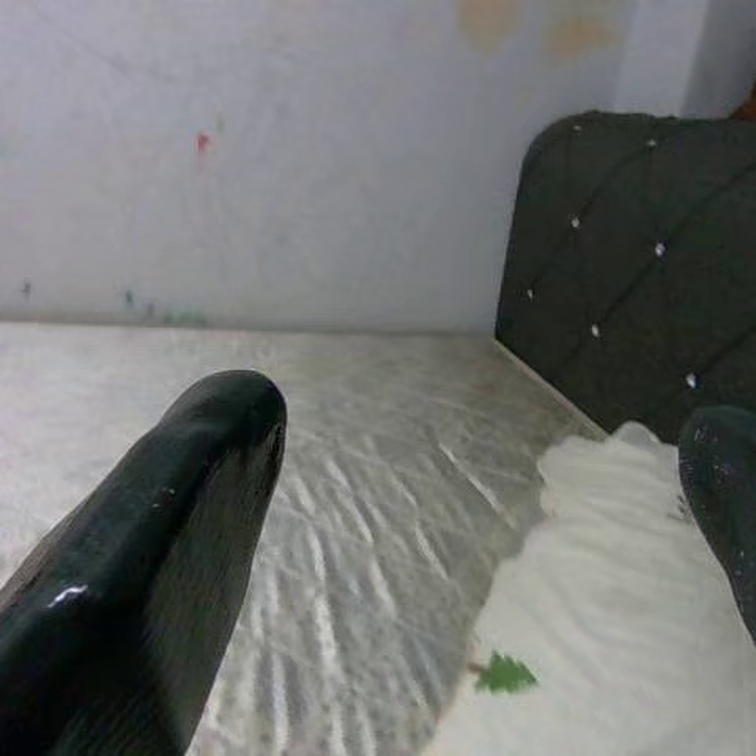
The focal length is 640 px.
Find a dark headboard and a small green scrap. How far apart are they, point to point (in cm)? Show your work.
Dark headboard: pixel (667, 323), depth ≈ 104.4 cm
Small green scrap: pixel (506, 676), depth ≈ 48.8 cm
Gap in the image plane ≈ 44.5 cm
Depth gap = 104.4 - 48.8 = 55.6 cm
Distance = √(gap in the image plane² + depth gap²) = √(44.5² + 55.6²) = 71.2 cm
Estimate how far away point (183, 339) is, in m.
1.32
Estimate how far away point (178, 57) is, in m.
1.21
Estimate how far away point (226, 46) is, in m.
1.23
